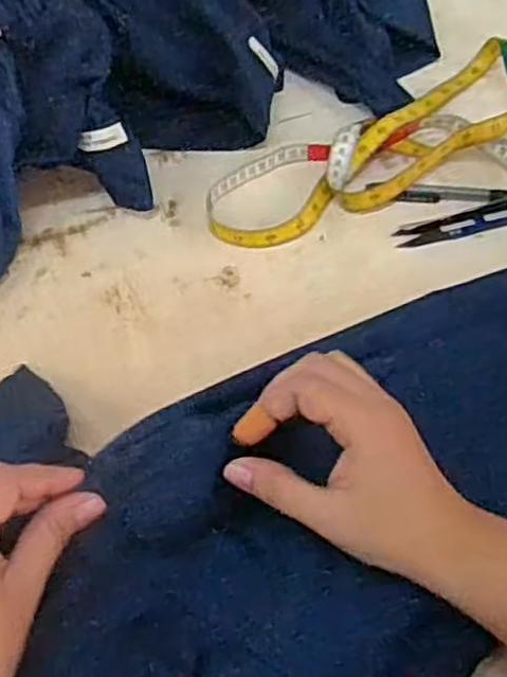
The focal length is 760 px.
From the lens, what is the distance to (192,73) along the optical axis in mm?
627

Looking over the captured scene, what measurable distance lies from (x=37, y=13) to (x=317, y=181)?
24.3 cm

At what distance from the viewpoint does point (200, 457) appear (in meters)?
0.39

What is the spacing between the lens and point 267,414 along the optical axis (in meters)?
0.36

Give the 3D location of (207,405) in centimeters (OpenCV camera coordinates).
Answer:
(-2.4, 3.4, 39.2)

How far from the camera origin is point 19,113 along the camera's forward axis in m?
0.55

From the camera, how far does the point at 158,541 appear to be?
1.213ft

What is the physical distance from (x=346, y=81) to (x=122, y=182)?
24.3 cm

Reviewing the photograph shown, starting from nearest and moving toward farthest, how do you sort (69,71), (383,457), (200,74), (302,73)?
(383,457), (69,71), (200,74), (302,73)

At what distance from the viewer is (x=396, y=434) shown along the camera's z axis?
0.36 meters

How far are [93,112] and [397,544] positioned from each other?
39.0 centimetres

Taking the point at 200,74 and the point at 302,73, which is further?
the point at 302,73

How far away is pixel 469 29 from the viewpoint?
29.01 inches

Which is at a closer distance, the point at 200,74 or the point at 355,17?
the point at 200,74

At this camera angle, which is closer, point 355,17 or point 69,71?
point 69,71

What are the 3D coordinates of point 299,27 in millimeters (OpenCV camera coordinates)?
(43, -297, 719)

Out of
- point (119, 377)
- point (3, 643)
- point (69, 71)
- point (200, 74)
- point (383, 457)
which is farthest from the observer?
point (200, 74)

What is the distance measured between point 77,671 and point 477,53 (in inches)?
24.05

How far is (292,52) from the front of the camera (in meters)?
0.71

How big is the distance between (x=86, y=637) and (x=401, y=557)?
0.15 meters

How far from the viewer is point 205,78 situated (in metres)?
0.63

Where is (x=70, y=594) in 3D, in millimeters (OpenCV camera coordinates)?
(-86, 120, 357)

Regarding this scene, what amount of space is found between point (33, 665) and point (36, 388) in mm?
186
